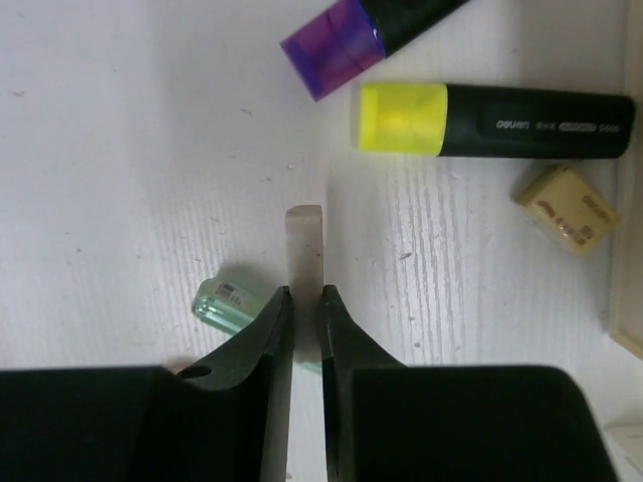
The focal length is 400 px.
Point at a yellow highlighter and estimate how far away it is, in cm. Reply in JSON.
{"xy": [492, 119], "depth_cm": 14.8}
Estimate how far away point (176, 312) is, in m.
0.188
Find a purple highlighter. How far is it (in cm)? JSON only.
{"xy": [347, 41], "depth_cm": 14.4}
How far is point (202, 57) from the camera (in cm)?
16.2
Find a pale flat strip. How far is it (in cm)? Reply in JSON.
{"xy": [303, 236], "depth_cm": 13.2}
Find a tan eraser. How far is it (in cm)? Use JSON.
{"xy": [568, 208], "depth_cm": 15.6}
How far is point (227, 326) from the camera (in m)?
0.165
